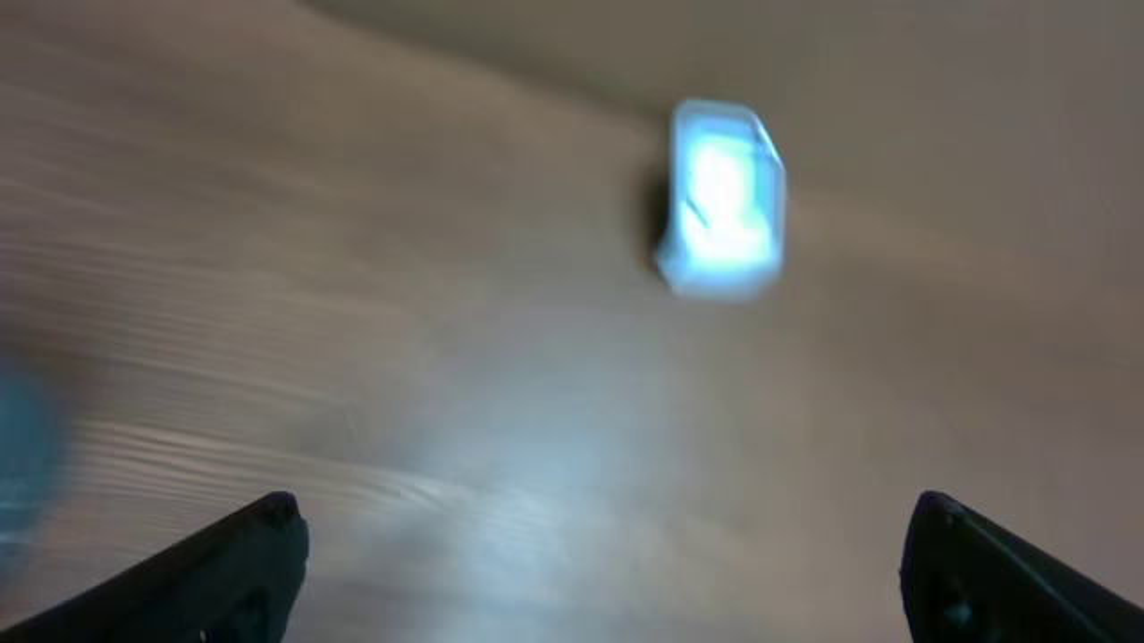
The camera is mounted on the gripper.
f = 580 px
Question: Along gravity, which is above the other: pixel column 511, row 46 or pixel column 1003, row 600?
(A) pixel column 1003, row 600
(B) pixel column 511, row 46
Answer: A

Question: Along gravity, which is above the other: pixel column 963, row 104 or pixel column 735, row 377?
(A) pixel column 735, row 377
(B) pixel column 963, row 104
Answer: B

